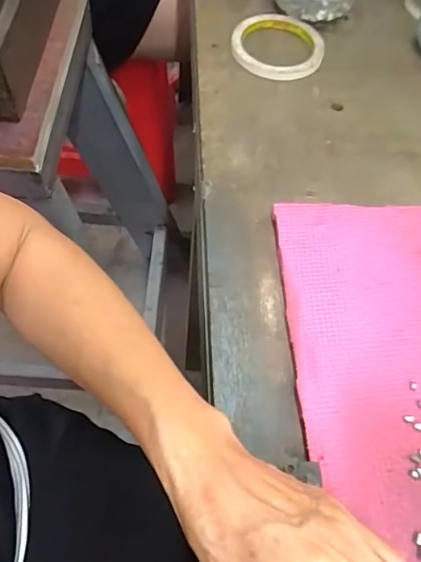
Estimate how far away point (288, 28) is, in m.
0.522
